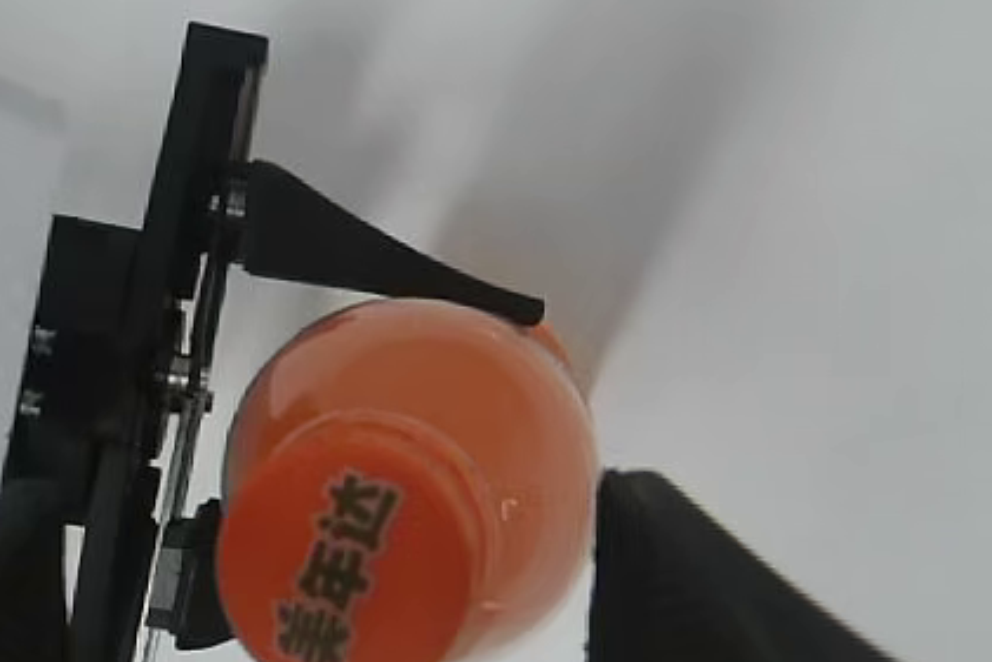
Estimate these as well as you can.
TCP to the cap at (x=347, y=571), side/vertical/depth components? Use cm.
right 0.1, down 0.3, forward 0.4

